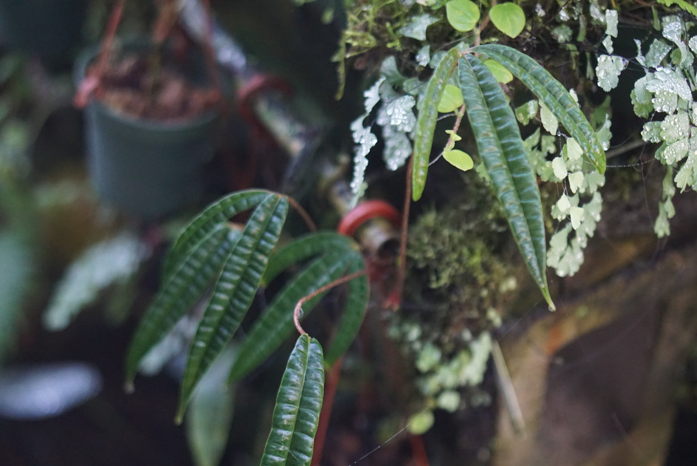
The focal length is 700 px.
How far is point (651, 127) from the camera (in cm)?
38.1
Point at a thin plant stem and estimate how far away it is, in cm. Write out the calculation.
Pixel: (402, 259)
Edges: (395, 309), (412, 155)
Apparent span = √((412 − 395)² + (309 − 155)²) = 155 px
True span ≈ 11.6 cm
Distance from the camera = focal length × true span / apparent span = 700 × 11.6 / 155 = 52.4 cm
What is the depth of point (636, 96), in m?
0.382
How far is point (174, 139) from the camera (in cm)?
73.1
